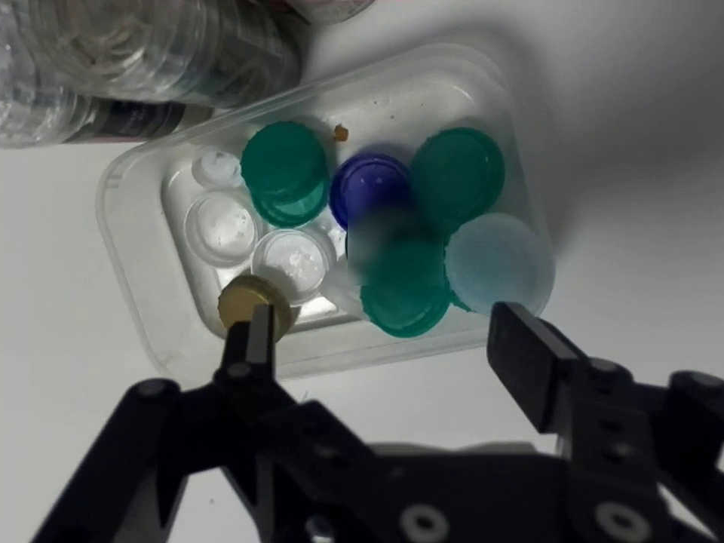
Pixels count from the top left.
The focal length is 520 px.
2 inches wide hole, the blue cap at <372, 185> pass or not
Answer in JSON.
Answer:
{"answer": true}
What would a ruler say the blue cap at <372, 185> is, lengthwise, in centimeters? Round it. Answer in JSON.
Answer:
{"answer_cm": 4}
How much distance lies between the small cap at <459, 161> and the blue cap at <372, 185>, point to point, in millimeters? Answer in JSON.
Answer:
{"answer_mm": 38}
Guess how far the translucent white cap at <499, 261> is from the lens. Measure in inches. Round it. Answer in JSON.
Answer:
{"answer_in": 8}
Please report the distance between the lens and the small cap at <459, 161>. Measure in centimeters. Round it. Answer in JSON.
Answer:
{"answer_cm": 22}
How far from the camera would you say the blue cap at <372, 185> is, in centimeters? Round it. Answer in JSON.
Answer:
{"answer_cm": 23}
